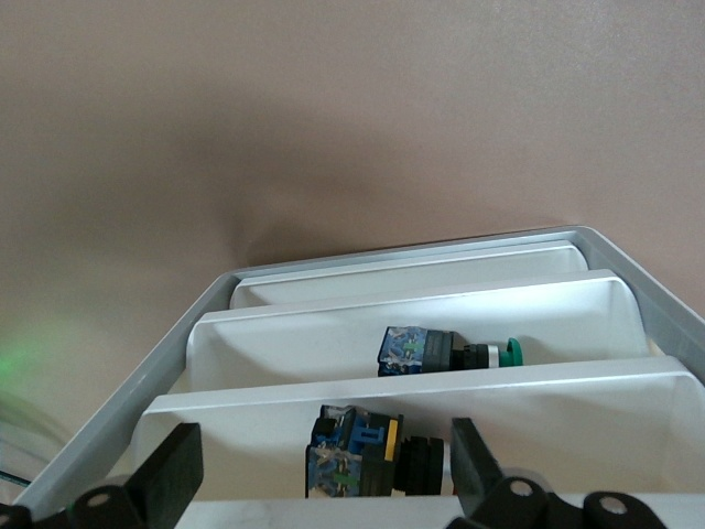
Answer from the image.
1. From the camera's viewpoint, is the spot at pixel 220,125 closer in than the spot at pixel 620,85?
no
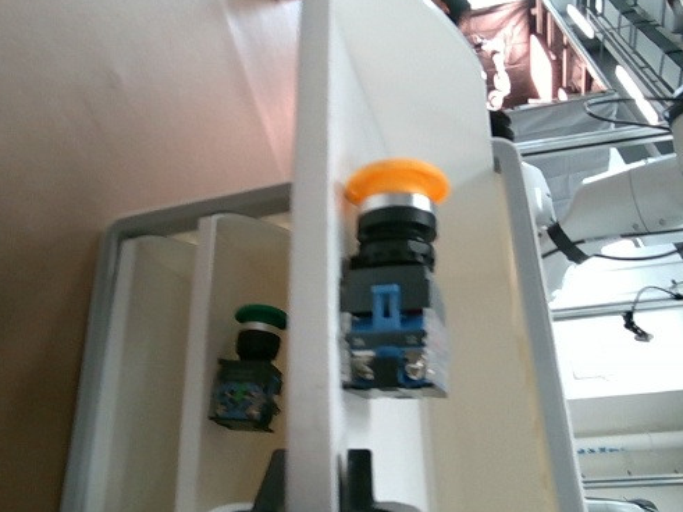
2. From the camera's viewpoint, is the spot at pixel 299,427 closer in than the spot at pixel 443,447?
yes
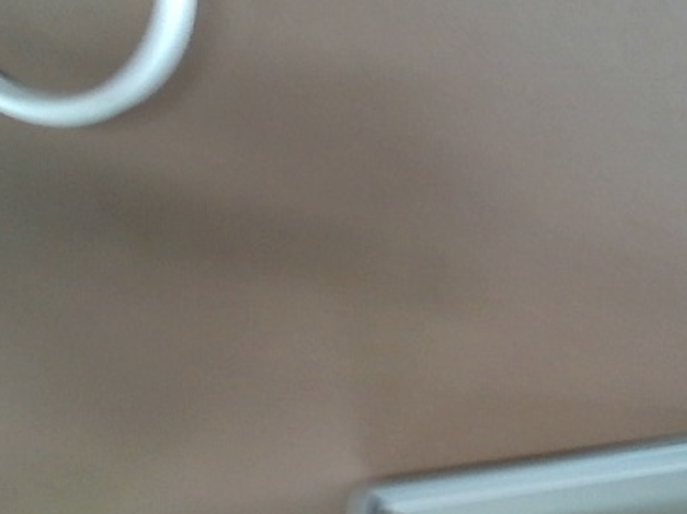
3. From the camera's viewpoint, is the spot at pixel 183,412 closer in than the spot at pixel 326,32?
no
